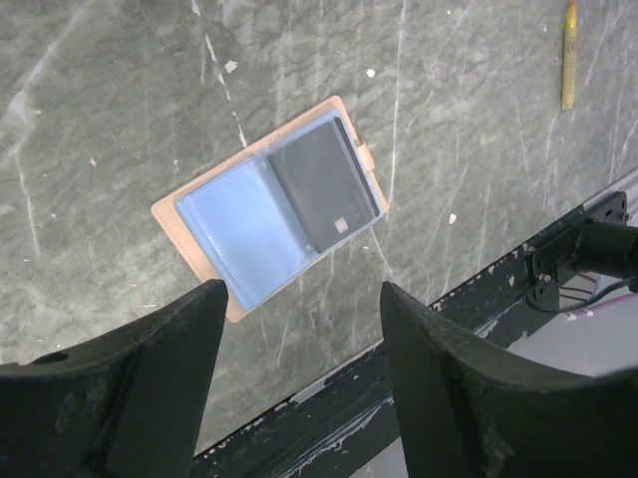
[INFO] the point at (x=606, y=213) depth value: 50.0 centimetres
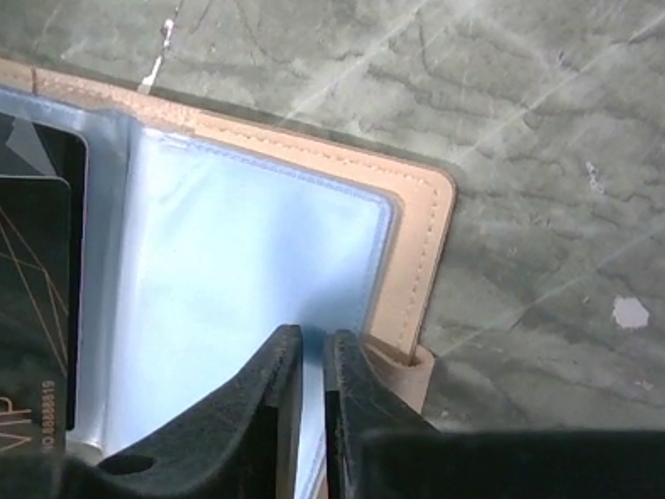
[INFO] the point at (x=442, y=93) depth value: 13.5 centimetres
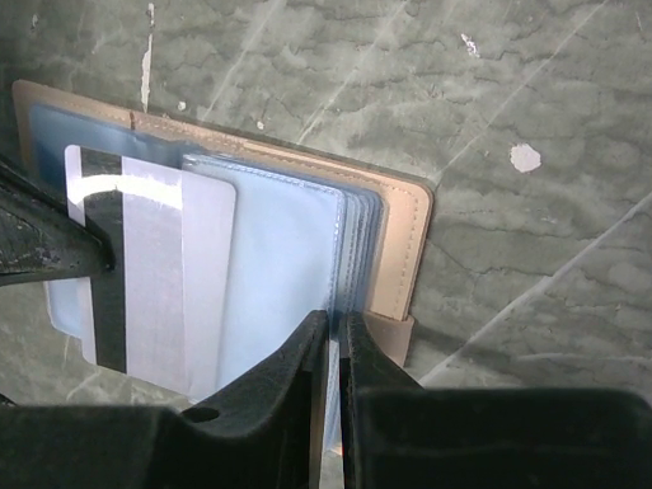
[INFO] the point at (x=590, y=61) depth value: 10.8 centimetres
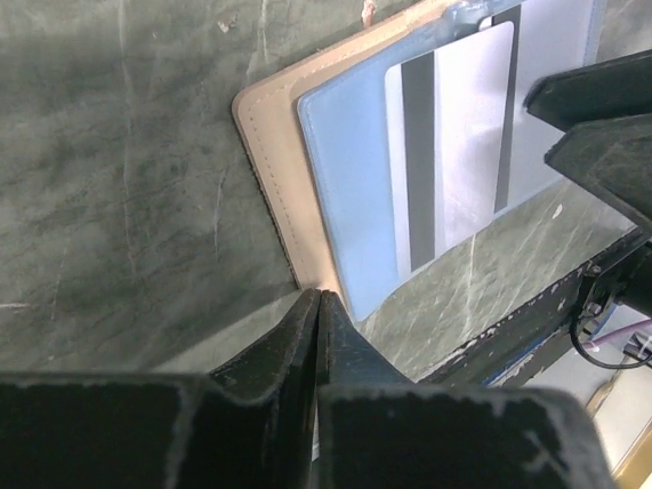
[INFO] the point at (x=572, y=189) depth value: 27.4 centimetres
